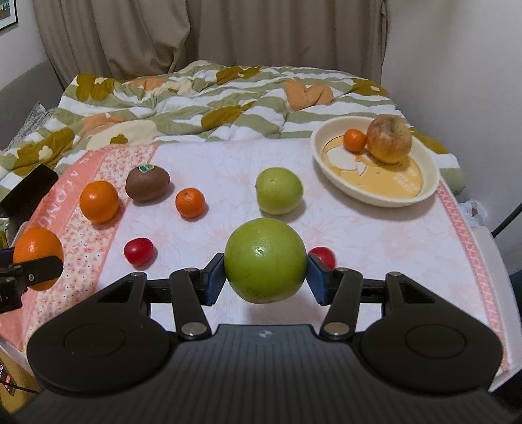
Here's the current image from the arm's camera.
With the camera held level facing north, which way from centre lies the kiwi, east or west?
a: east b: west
b
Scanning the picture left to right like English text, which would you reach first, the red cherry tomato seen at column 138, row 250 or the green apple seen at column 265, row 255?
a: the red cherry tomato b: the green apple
a
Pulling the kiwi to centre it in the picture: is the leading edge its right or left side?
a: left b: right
b
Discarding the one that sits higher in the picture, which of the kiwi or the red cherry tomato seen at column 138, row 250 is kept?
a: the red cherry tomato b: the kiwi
a
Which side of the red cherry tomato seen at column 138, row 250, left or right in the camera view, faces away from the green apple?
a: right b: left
b
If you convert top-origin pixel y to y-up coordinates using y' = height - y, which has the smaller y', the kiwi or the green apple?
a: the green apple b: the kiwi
a
